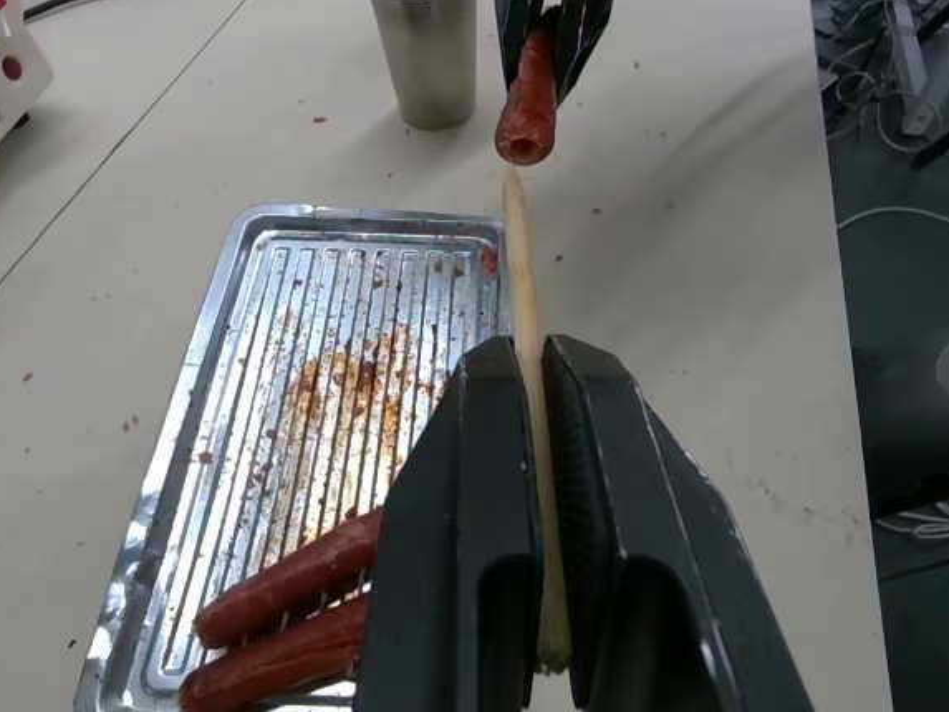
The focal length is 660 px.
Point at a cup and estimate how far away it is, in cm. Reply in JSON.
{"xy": [423, 32], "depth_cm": 33.2}
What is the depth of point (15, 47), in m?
0.366
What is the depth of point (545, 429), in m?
0.085
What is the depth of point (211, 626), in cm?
21.3
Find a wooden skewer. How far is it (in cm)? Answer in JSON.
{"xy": [524, 290], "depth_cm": 12.1}
